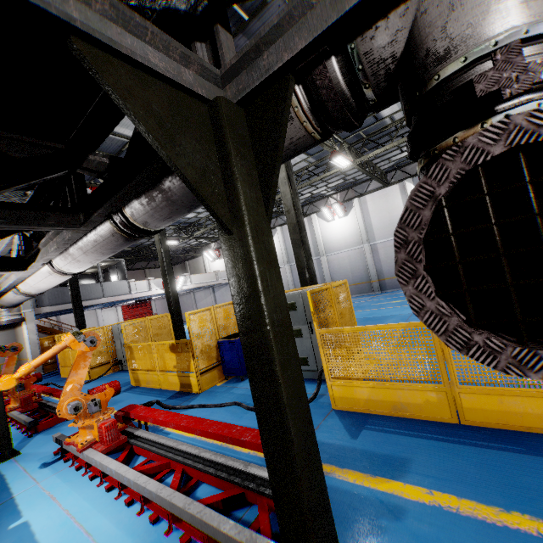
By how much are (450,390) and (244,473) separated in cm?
307

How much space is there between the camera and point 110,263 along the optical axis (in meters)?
23.1

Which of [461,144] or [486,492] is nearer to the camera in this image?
[461,144]

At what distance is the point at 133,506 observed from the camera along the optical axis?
143 inches

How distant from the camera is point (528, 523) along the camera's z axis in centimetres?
238

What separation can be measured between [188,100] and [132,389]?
10341mm

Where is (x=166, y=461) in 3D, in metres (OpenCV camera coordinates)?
(-1.63, 2.95, 4.23)

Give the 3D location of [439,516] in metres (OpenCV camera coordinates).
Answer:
(1.62, 2.36, 2.61)

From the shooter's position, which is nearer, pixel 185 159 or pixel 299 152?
pixel 185 159

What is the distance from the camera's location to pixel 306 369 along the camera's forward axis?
682cm

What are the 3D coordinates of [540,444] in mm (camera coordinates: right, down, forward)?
(3189, 2051, 3225)

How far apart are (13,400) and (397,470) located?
11021 millimetres

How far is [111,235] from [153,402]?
4878mm

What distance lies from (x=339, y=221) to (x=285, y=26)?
23.4 meters

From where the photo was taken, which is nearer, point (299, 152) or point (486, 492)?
point (299, 152)

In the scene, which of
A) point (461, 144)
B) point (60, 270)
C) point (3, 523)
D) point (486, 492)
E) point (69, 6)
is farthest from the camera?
point (3, 523)

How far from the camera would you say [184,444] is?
165 inches

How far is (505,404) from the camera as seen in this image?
359 cm

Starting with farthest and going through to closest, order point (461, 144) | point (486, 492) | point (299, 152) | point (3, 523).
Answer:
point (3, 523), point (486, 492), point (299, 152), point (461, 144)

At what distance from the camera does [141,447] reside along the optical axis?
4617 millimetres

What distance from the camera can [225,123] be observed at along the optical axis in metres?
1.21

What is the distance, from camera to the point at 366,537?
2561 mm

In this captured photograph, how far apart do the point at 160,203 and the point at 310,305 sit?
12.2 ft
